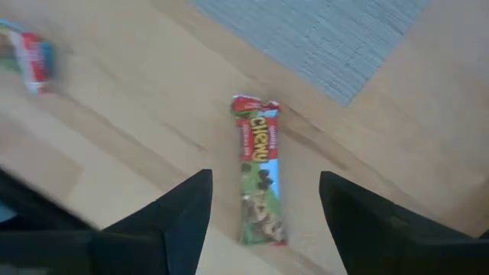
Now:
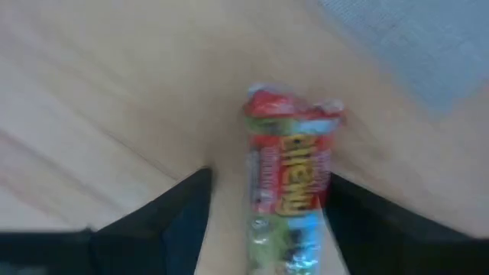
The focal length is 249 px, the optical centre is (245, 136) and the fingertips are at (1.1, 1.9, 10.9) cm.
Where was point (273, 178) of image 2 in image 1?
[248, 141]
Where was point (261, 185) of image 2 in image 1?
[243, 145]
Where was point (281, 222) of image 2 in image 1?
[254, 166]
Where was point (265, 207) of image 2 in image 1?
[245, 157]
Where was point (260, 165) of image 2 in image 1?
[241, 134]
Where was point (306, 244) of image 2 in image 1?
[269, 178]
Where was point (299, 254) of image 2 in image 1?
[266, 185]
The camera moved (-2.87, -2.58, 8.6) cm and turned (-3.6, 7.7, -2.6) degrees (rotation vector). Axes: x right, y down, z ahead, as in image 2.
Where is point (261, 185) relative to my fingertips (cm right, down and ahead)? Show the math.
Same point in image 1: (243, 145)
Lens distortion: small
With the camera's turn undone = (243, 145) rotated by (3.6, -7.7, 2.6) degrees = (209, 128)
Parallax in y = 128 - 185 = -57 px
Pixels from centre = 128 - 136 = -8 px
Depth = (focal length * move down - pixels from centre * move ahead) / parallax = (249 * (-2.58) - (-8) * 8.6) / (-57) = (-642.42 - (-68.8)) / (-57) = -573.62 / (-57) = 10.1 cm
Right of the camera = (x - centre x) * depth / focal length = (261 - 245) * 10.1 / 249 = 0.6 cm
Down from the camera = (y - centre y) * depth / focal length = (185 - 136) * 10.1 / 249 = 2.0 cm
From the fingertips = (right, down, depth) - fingertips = (0.6, 2.0, 10.1) - (1.1, 1.9, 10.9) = (-0.5, 0.1, -0.8) cm
Is that point where the fingertips would close? yes
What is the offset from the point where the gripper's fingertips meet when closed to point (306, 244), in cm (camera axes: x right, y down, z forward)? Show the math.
Same point in image 1: (269, 178)
Lens distortion: small
With the camera's turn undone = (269, 178) rotated by (3.6, -7.7, 2.6) degrees = (234, 162)
Parallax in y = 162 - 244 = -82 px
Pixels from centre = 162 - 136 = 26 px
Depth = (focal length * move down - pixels from centre * move ahead) / parallax = (249 * (-2.58) - 26 * 8.6) / (-82) = (-642.42 - 223.6) / (-82) = -866.02 / (-82) = 10.6 cm
Right of the camera = (x - centre x) * depth / focal length = (306 - 245) * 10.6 / 249 = 2.6 cm
Down from the camera = (y - centre y) * depth / focal length = (244 - 136) * 10.6 / 249 = 4.6 cm
From the fingertips = (right, down, depth) - fingertips = (2.6, 4.6, 10.6) - (1.1, 1.9, 10.9) = (1.5, 2.7, -0.3) cm
Is that point where the fingertips would close? no
